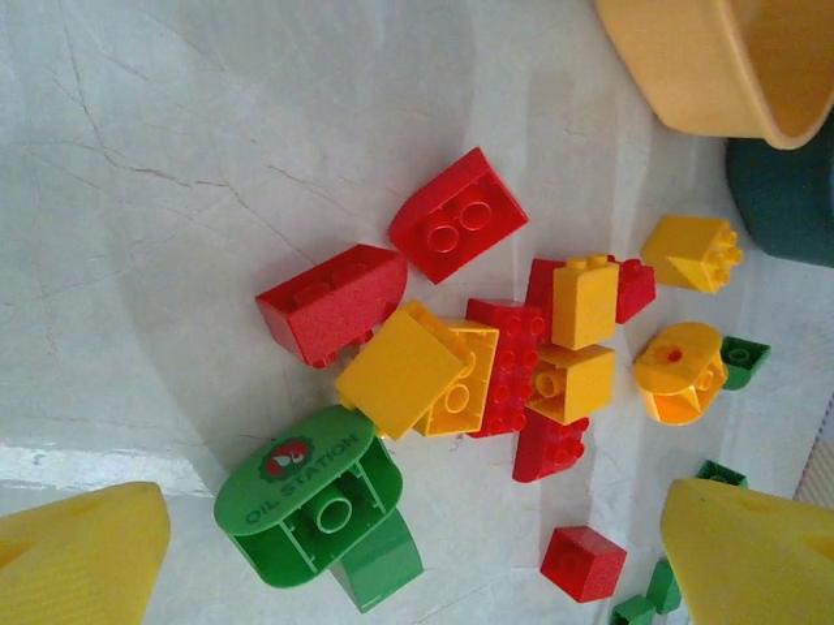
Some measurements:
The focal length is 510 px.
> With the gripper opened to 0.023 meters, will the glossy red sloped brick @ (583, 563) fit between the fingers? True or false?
False
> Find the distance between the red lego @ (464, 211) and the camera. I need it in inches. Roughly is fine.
8 inches
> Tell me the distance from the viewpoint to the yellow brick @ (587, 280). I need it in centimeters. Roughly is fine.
24 centimeters
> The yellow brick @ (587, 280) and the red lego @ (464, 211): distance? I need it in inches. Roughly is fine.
3 inches
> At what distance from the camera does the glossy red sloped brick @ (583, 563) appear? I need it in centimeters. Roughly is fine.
31 centimeters
